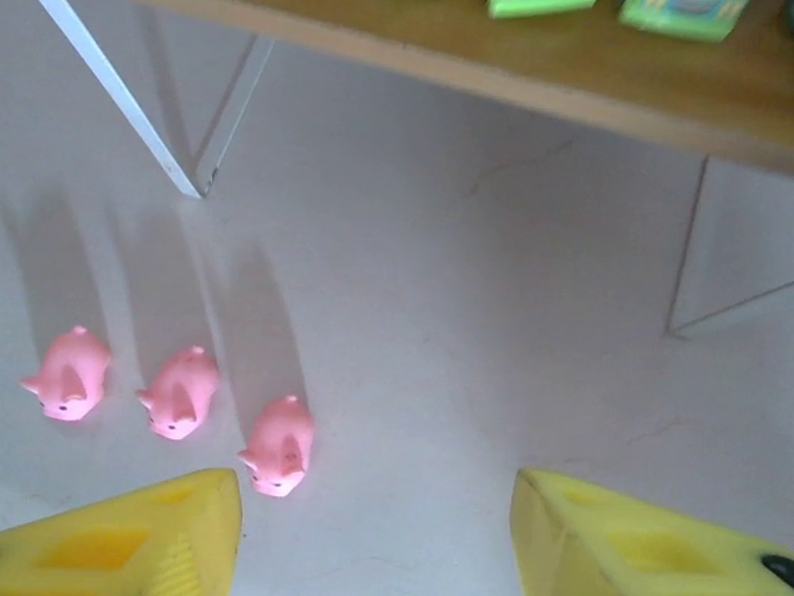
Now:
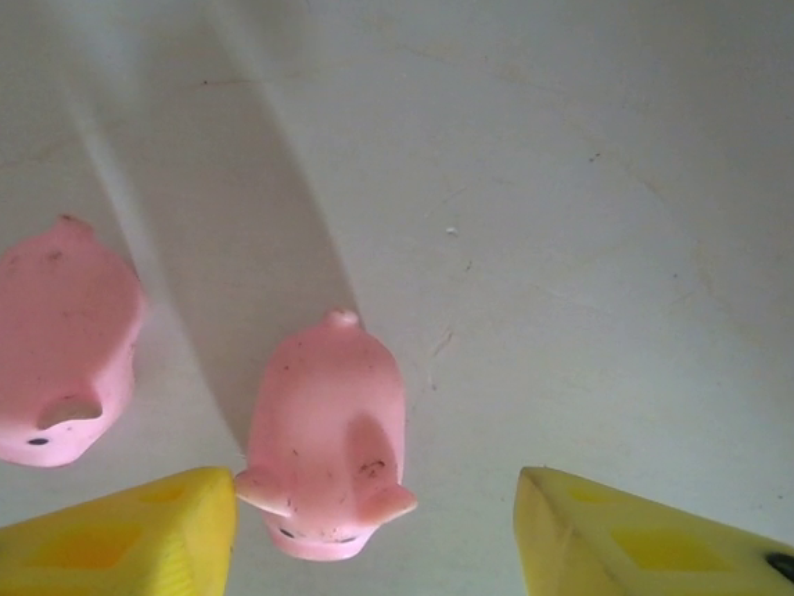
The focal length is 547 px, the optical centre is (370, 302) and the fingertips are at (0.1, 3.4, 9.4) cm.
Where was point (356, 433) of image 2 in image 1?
[286, 442]
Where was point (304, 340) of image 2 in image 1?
[274, 404]
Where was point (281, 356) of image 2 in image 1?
[264, 409]
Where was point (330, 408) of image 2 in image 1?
[278, 431]
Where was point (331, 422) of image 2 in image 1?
[278, 436]
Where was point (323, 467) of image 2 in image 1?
[272, 453]
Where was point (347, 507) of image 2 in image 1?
[277, 469]
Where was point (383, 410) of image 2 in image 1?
[298, 435]
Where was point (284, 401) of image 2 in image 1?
[262, 426]
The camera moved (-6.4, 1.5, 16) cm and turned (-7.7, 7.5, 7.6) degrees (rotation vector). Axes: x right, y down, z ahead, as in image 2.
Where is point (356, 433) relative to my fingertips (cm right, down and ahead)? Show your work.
Match in image 1: (286, 442)
Lens distortion: small
With the camera's turn undone = (286, 442) rotated by (7.7, -7.5, -7.6) degrees = (229, 383)
Disparity in x = 229 − 356 = -127 px
Pixels from centre = 229 − 370 = -141 px
Depth = (focal length × move right − pixels from centre × move ahead) / disparity = (547 × (-6.4) − (-141) × 16) / (-127) = (-3500.8 − (-2256)) / (-127) = -1244.8 / (-127) = 9.8 cm
Right of the camera = (x − centre x) × depth / focal length = (356 − 370) × 9.8 / 547 = -0.3 cm
Down from the camera = (y − centre y) × depth / focal length = (433 − 302) × 9.8 / 547 = 2.3 cm
Offset = (right, down, depth) − fingertips = (-0.3, 2.3, 9.8) − (0.1, 3.4, 9.4) = (-0.4, -1.1, 0.4) cm
Would the fingertips close on that exact spot? maybe
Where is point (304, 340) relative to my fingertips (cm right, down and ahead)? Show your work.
Match in image 1: (274, 404)
Lens distortion: small
With the camera's turn undone = (274, 404) rotated by (7.7, -7.5, -7.6) degrees = (210, 348)
Disparity in x = 210 − 304 = -94 px
Pixels from centre = 210 − 370 = -160 px
Depth = (focal length × move right − pixels from centre × move ahead) / disparity = (547 × (-6.4) − (-160) × 16) / (-94) = (-3500.8 − (-2560)) / (-94) = -940.8 / (-94) = 10.0 cm
Right of the camera = (x − centre x) × depth / focal length = (304 − 370) × 10.0 / 547 = -1.2 cm
Down from the camera = (y − centre y) × depth / focal length = (340 − 302) × 10.0 / 547 = 0.7 cm
Offset = (right, down, depth) − fingertips = (-1.2, 0.7, 10.0) − (0.1, 3.4, 9.4) = (-1.3, -2.7, 0.6) cm
Would the fingertips close on that exact spot? no
